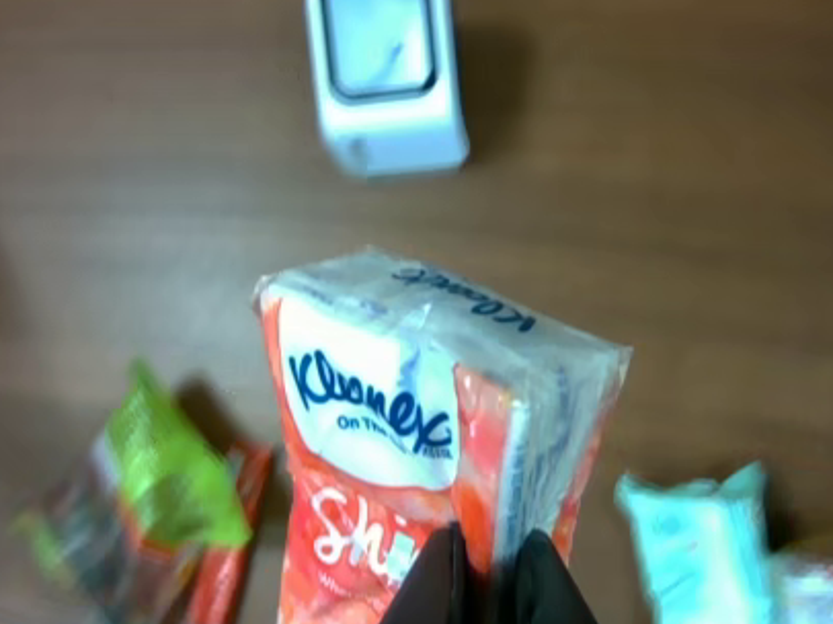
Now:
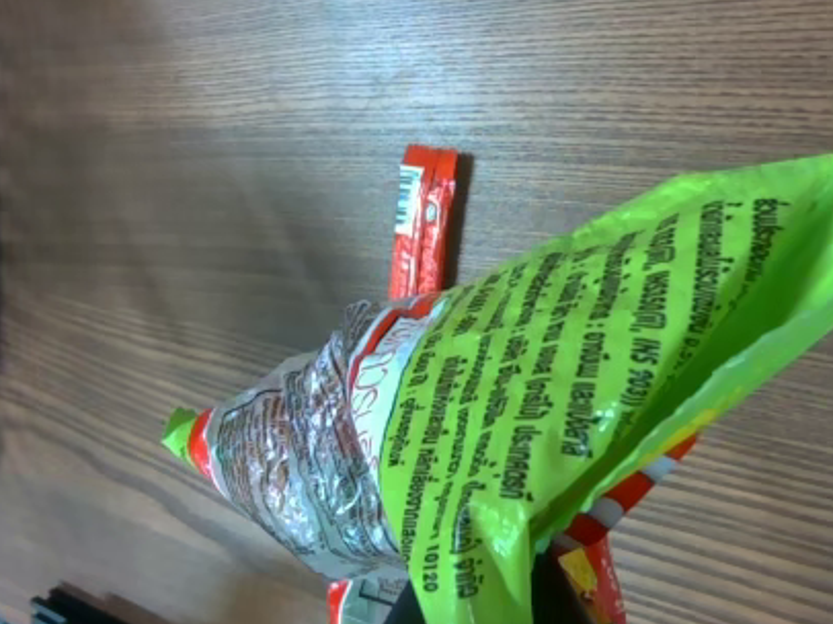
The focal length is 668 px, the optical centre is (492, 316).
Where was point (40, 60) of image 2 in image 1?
out of view
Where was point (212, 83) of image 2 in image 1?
[74, 370]
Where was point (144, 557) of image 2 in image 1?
out of view
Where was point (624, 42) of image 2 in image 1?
hidden
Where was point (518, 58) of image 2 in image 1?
hidden
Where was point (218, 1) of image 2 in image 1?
[93, 313]
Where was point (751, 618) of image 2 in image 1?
out of view
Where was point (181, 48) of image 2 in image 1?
[51, 339]
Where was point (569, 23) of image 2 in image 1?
hidden
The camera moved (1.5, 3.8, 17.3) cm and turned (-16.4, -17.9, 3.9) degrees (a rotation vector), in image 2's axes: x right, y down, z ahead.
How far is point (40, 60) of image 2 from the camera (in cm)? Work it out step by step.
In image 1: out of view, so can't triangulate
Depth by eye ≈ 44.9 cm
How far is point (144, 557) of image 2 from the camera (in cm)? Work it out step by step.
In image 1: out of view, so can't triangulate
Depth by eye ≈ 46.2 cm
